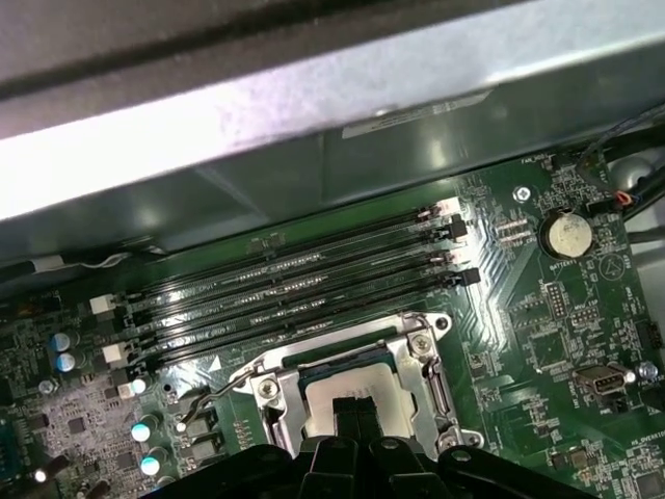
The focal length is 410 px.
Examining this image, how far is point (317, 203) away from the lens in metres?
0.166

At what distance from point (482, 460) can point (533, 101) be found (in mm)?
90

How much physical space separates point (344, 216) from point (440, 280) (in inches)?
2.01

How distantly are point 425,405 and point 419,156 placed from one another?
0.360 ft

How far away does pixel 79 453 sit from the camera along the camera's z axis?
18.1 centimetres

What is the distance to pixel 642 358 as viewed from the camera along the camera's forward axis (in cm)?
19.0

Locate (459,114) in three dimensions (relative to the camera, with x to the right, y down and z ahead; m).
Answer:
(0.029, -0.031, 0.092)

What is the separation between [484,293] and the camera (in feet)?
0.616

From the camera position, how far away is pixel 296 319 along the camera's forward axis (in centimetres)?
18.3

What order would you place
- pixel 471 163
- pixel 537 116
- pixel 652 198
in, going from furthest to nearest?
1. pixel 652 198
2. pixel 471 163
3. pixel 537 116

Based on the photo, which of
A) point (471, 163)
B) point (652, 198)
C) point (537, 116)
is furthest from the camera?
point (652, 198)

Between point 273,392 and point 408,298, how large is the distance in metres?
0.072

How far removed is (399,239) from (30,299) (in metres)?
0.166

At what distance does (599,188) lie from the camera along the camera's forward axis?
0.620 feet

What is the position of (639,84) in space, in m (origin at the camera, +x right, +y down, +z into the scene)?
(0.091, -0.050, 0.120)

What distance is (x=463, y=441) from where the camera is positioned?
18.6 centimetres

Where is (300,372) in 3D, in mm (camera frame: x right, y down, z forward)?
(-13, 52, 181)

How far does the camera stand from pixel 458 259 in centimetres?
17.2

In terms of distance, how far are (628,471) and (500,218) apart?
131 mm

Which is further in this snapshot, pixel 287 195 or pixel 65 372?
pixel 65 372

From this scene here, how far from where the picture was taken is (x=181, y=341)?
182 millimetres

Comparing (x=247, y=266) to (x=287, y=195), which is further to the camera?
(x=247, y=266)
